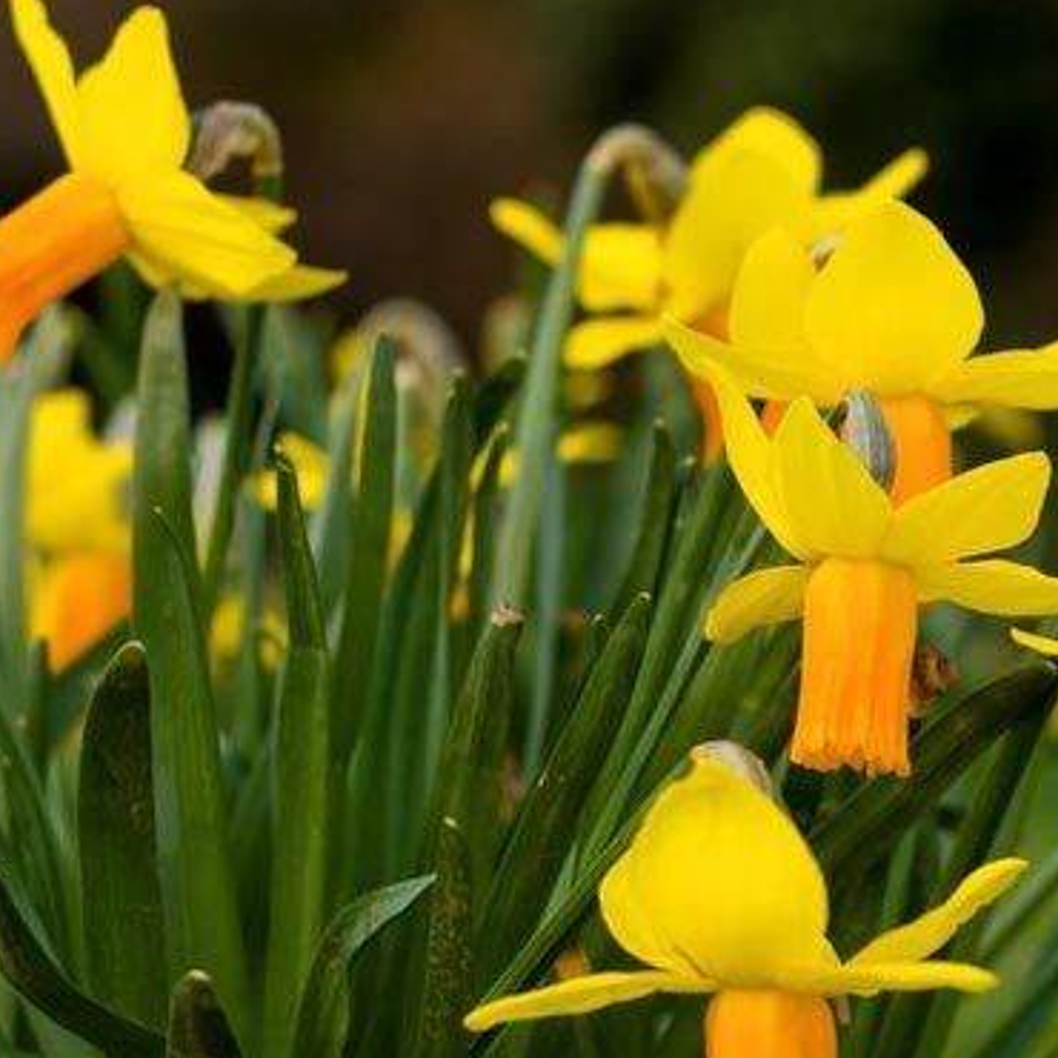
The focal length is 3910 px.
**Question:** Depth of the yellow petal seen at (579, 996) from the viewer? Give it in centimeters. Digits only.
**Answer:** 42.7

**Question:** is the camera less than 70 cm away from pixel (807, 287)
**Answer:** yes

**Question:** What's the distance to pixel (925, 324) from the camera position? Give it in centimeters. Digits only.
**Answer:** 46.8

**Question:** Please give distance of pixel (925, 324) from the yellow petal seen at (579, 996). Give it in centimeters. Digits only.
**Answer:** 9.6

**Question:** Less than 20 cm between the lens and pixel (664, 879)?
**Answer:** no

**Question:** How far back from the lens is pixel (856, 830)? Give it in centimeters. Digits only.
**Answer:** 47.8

